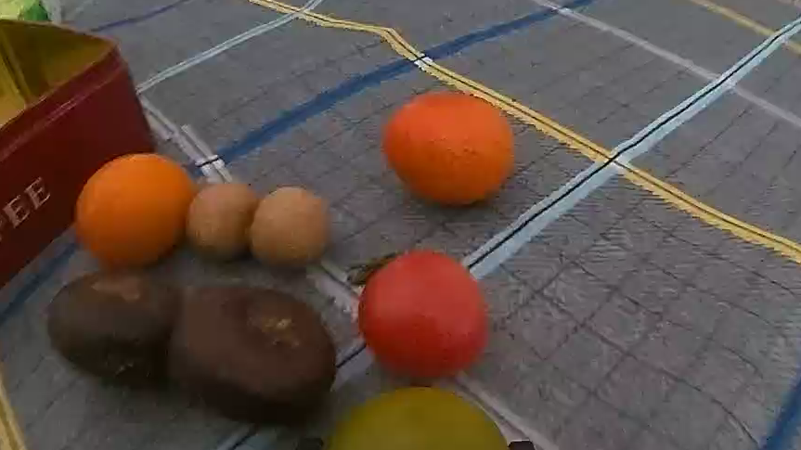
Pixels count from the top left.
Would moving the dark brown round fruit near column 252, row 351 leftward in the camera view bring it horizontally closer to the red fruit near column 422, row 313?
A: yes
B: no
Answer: B
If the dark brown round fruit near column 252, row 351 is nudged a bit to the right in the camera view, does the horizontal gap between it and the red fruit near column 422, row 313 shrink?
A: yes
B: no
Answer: A
